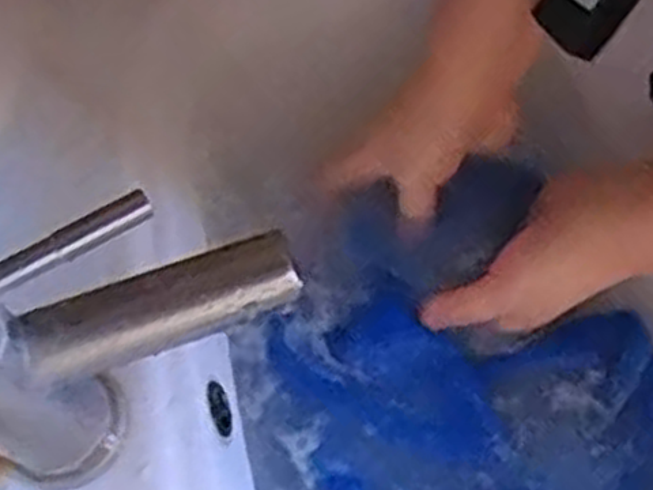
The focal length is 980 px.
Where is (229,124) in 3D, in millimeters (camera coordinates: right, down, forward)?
(-55, -69, 554)

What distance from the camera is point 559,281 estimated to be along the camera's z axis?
0.468 metres

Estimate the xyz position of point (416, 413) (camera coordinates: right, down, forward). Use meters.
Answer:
(0.047, 0.085, 0.509)

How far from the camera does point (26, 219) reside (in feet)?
1.696

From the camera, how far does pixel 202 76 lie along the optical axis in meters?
0.553

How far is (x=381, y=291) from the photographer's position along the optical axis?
20.73 inches

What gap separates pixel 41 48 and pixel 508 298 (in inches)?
10.93

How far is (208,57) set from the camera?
0.554 m

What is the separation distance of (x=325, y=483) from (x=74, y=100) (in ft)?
0.785

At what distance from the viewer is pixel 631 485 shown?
0.486 meters

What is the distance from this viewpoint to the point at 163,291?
1.195 feet

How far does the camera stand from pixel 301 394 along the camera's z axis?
0.516 m

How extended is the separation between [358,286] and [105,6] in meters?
0.208

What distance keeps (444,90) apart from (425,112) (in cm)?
1.6

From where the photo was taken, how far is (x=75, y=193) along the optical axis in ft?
1.732

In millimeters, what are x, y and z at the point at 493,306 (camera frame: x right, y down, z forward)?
(83, 30, 487)

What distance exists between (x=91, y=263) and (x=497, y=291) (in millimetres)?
212

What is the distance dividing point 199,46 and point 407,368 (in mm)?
214
